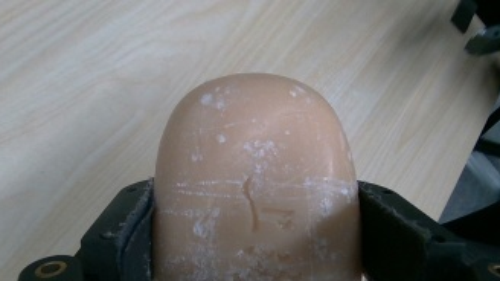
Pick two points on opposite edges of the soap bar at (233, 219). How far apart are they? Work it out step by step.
Physical size ≈ 5.4 cm
Endpoints: (154, 219), (358, 219)
Size in pixels = 358 − 154 = 204 px
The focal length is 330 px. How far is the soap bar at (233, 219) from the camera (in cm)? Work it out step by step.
Distance = focal length × physical size ÷ size in pixels = 330 × 5.4 ÷ 204 = 8.7 cm
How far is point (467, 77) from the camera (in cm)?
32.1
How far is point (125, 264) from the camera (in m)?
0.071
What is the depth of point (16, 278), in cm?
16.6
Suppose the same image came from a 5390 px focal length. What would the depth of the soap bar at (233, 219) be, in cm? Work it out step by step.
Distance = focal length × physical size ÷ size in pixels = 5390 × 5.4 ÷ 204 = 142.7 cm
